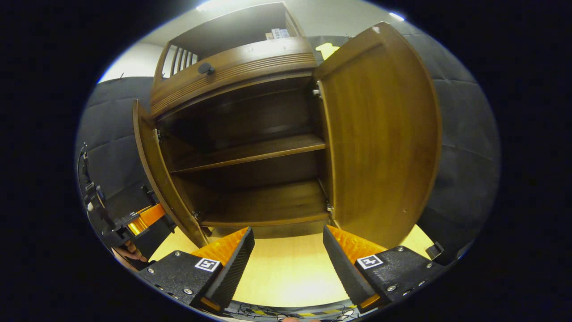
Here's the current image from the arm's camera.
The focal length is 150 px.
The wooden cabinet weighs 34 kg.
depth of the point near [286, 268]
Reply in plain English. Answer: Close to 0.346 meters.
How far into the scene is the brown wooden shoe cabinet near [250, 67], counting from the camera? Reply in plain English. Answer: Close to 0.266 meters.
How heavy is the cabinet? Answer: It weighs 34 kg.
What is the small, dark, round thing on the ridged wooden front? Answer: Knob
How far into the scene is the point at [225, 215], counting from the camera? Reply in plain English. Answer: The camera is 0.520 meters from the point at [225, 215].
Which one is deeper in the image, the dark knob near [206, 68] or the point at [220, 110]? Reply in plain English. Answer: The point at [220, 110] is further away.
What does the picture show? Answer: A wide, round view of an open brown wooden cabinet with empty shelves, with black and orange gripper fingers in front of it.
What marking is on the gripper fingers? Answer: Each has a small black-and-white square tag.
